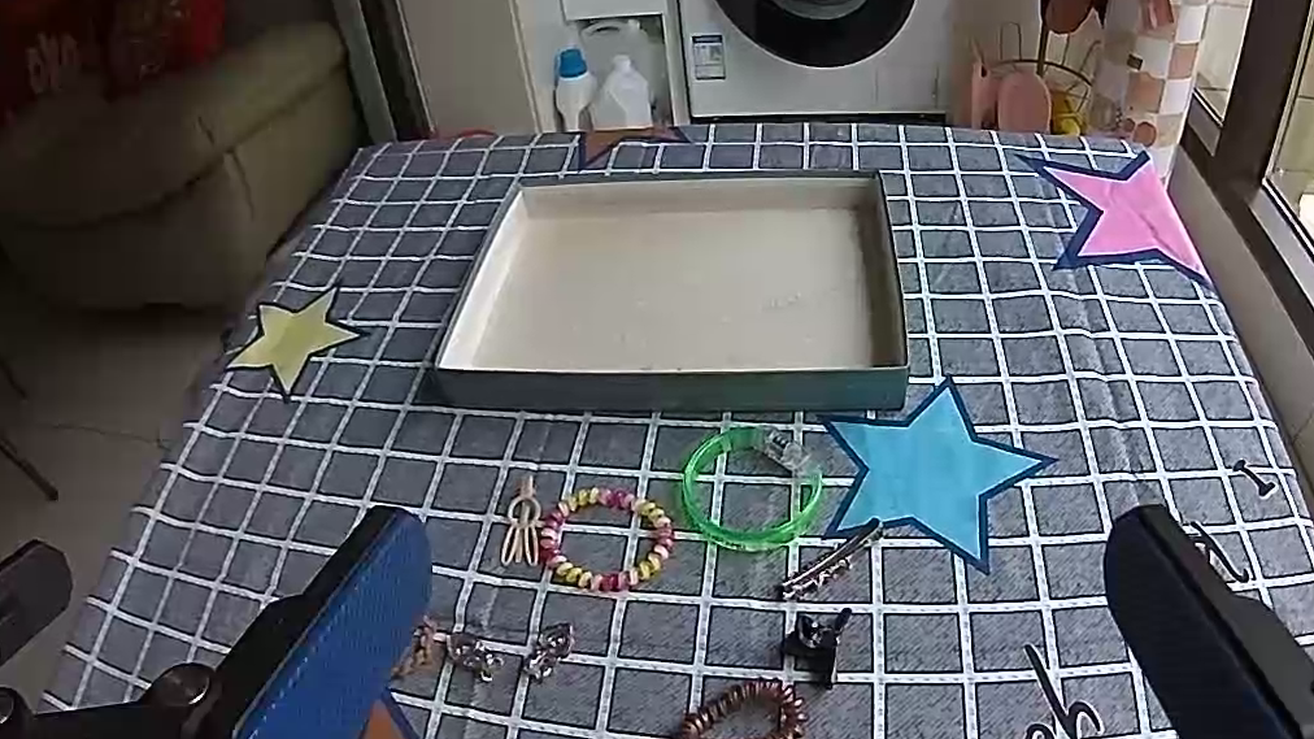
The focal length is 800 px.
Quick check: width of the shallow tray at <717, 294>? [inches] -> About 11.9 inches.
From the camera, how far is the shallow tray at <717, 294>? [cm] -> Somewhere near 54.8 centimeters.
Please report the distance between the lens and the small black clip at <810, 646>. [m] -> Roughly 0.345 meters from the viewpoint.
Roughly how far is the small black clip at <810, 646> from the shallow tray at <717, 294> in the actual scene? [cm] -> Roughly 26.5 centimeters in a straight line.
